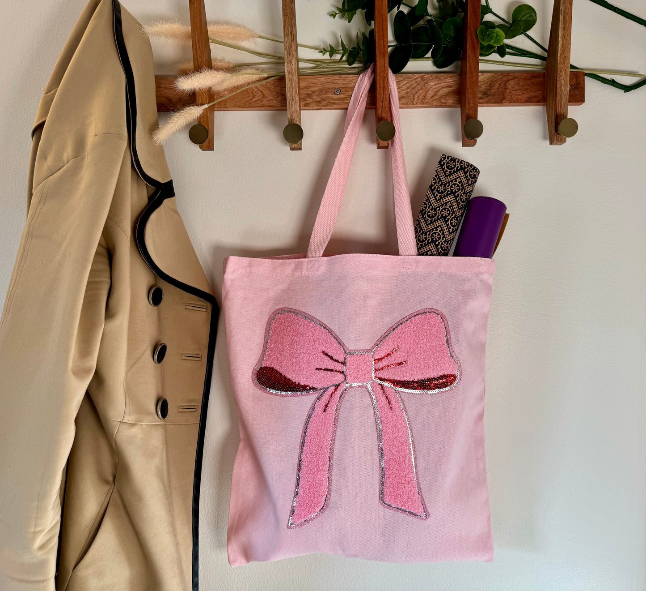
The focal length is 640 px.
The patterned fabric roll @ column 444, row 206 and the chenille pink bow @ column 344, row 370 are 268mm apart.
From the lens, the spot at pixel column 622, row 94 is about 944mm away.
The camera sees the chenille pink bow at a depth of 877mm.
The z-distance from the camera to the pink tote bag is 883mm.
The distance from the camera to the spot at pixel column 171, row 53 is 946mm.
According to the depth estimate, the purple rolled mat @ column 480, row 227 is 888mm from the camera.
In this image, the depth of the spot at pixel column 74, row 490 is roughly 838mm.
